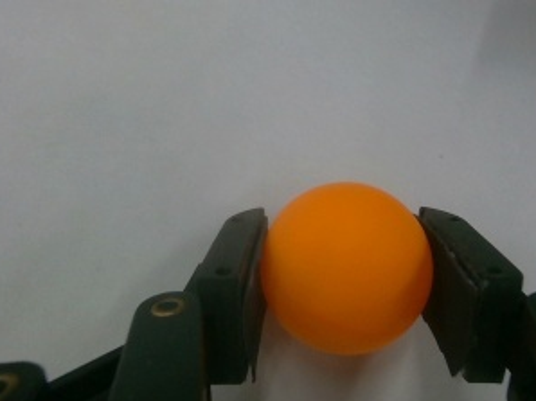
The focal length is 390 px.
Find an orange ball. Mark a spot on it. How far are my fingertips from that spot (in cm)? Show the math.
Where the fingertips would meet: pixel (337, 241), depth ~ 11.4 cm
Orange ball: pixel (348, 265), depth ~ 7.0 cm
Forward = object depth - fingertip depth = 7.0 - 11.4 = -4.4 cm
Right of the fingertips ~ -0.2 cm
Down from the fingertips ~ 0.1 cm
Total distance = sqrt(forward**2 + right**2 + down**2) = sqrt((-4.4)**2 + (-0.2)**2 + 0.1**2) = 4.4 cm
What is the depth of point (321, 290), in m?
0.072
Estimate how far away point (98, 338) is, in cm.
9.7
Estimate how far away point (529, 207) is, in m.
0.137
